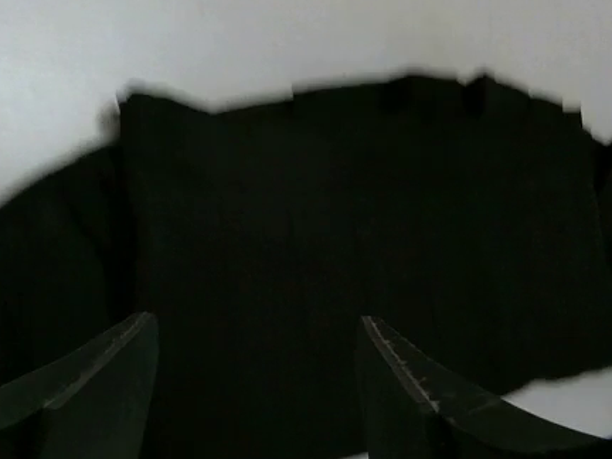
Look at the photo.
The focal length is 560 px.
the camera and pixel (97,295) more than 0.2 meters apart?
yes
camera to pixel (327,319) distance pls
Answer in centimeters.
29.5 centimeters
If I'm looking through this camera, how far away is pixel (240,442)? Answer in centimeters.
26.6 centimeters
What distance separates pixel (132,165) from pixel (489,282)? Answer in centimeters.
22.9 centimeters
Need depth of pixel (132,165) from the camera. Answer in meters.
0.246 meters
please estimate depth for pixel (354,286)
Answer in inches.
12.1 inches
